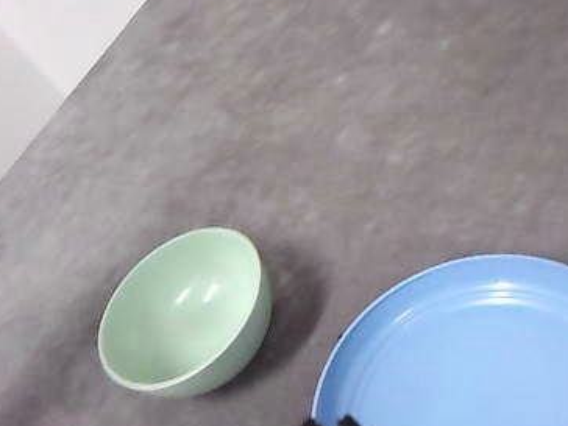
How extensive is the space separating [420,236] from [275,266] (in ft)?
0.39

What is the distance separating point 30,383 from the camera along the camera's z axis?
602 millimetres

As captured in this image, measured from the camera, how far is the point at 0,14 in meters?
1.31

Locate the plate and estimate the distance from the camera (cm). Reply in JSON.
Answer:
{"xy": [492, 408], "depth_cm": 39.5}

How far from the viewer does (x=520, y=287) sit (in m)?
0.42

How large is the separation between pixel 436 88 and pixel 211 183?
22.1cm

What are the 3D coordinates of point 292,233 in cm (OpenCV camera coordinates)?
(0.7, 1.6, 56.9)

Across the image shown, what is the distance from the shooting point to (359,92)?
64.2 cm

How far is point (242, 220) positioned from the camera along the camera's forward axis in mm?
608

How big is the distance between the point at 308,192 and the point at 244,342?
168 mm

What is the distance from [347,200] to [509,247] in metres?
0.15

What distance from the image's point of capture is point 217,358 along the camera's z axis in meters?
0.46

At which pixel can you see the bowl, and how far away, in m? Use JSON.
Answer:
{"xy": [184, 312], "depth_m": 0.562}

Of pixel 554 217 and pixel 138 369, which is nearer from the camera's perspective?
pixel 554 217

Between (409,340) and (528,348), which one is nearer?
(528,348)

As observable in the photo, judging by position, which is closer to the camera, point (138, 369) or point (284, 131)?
point (138, 369)

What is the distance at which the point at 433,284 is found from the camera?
44.5 centimetres

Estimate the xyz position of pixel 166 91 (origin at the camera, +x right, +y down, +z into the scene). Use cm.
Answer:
(-13.0, -13.5, 81.0)

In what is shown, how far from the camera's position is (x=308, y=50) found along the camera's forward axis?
2.379 ft
